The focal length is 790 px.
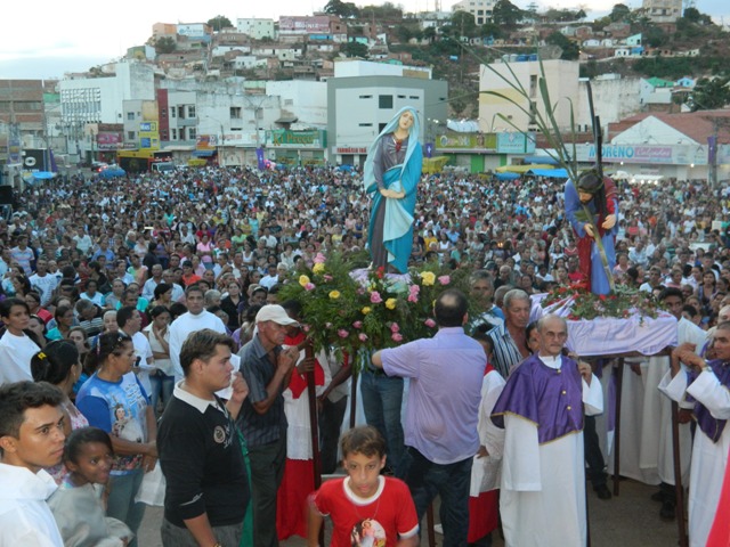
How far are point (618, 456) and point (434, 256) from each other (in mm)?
2079

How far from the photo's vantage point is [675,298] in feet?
22.8

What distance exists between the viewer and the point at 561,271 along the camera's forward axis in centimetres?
1159

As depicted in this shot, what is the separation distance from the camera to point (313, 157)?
62.6m

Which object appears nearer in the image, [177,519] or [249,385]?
[177,519]

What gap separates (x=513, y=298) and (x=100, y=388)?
274 cm

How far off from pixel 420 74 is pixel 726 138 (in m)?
33.4

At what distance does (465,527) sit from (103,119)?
7695 centimetres

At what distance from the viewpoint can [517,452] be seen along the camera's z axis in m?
4.64

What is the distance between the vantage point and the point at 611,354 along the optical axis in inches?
214

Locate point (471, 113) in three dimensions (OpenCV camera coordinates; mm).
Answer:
(10557, -15863, 78125)

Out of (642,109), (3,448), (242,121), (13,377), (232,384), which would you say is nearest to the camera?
(3,448)

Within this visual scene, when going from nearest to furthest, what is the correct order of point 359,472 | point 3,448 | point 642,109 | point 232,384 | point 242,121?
point 3,448 → point 359,472 → point 232,384 → point 642,109 → point 242,121

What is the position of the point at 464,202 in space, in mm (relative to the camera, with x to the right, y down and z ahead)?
(3333, -2381, 26359)

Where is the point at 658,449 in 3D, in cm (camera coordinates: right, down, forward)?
(226, 135, 606)

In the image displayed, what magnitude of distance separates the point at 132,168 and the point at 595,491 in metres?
57.5

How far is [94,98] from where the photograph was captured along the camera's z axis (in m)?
75.9

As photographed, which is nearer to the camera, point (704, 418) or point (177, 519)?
point (177, 519)

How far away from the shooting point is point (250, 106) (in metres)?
68.3

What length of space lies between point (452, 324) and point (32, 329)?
408 cm

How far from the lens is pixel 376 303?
5199mm

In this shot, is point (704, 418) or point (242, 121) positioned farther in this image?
point (242, 121)

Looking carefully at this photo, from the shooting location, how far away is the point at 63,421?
2.91 metres
